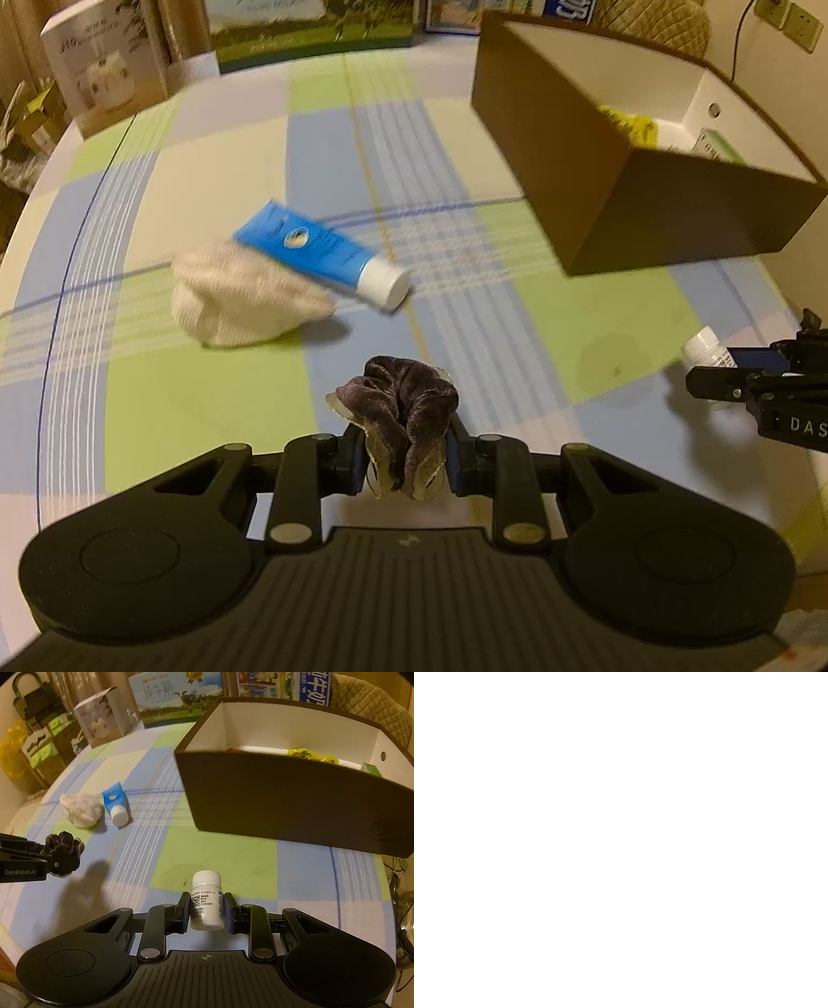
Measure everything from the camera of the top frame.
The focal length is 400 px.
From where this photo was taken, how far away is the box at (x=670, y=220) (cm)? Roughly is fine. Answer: 23 cm from the camera.
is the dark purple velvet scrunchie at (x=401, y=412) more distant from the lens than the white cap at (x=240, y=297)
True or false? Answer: False.
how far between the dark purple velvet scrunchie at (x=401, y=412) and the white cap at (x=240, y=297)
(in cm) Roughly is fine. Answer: The distance is about 11 cm.
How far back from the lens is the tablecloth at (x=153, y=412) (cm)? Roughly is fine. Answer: 21 cm, roughly.
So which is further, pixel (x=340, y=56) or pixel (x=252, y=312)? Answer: Pixel (x=340, y=56).
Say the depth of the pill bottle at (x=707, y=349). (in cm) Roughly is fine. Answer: Looks like 19 cm.
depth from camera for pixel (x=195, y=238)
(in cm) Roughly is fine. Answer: About 27 cm.
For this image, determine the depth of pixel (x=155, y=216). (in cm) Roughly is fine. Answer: About 29 cm from the camera.
